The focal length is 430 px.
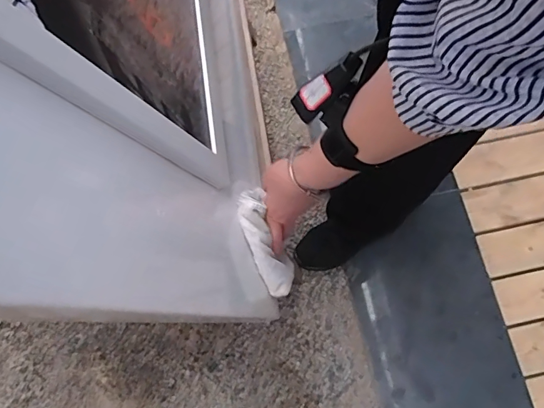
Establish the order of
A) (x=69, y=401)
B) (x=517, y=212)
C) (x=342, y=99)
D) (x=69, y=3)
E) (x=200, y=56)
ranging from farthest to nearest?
1. (x=517, y=212)
2. (x=69, y=401)
3. (x=200, y=56)
4. (x=342, y=99)
5. (x=69, y=3)

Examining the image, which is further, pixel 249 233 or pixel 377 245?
pixel 377 245

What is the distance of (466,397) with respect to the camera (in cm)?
81.3

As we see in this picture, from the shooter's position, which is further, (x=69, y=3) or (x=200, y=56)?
(x=200, y=56)

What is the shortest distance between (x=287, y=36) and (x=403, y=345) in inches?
31.11

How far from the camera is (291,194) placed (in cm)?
49.1

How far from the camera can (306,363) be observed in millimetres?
872

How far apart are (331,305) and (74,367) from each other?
1.794 feet

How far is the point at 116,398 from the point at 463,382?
68.8 cm

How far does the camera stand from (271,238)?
0.538 m

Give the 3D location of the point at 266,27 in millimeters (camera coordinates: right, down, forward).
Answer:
(-14, -446, 1159)

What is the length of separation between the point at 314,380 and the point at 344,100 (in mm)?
648

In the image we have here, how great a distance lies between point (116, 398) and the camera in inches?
32.81

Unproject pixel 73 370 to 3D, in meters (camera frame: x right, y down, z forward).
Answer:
(-0.405, 0.340, 0.850)

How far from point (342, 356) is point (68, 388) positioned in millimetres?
557

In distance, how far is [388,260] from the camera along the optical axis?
3.047 ft

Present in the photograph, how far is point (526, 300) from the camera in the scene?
0.950m

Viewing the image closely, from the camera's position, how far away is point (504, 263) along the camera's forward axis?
969 millimetres

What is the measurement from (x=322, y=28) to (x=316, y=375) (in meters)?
0.845

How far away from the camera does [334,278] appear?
0.926 metres

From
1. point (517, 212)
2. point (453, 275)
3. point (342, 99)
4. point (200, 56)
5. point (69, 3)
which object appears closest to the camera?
point (69, 3)

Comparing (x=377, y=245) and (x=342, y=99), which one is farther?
(x=377, y=245)

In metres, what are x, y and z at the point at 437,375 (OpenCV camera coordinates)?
(0.329, 0.344, 0.840)
